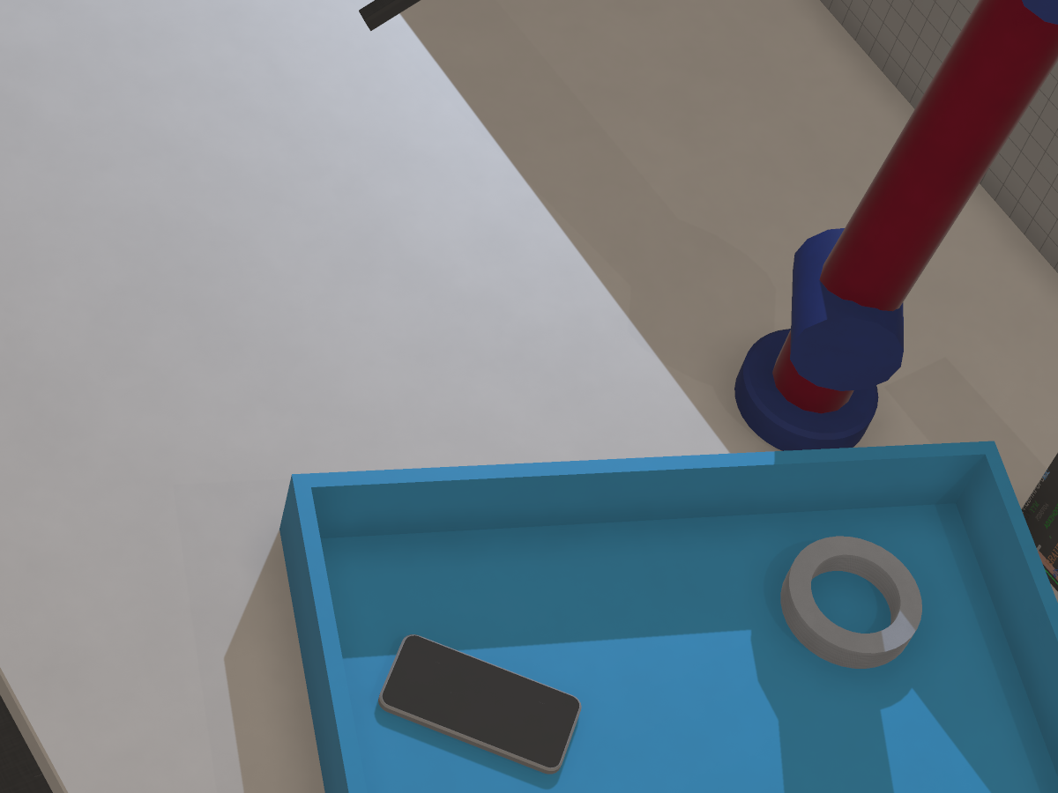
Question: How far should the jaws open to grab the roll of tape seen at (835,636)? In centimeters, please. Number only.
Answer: 11

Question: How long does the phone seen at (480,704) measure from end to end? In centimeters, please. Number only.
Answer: 15

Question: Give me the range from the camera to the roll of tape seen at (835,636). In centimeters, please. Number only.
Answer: 190

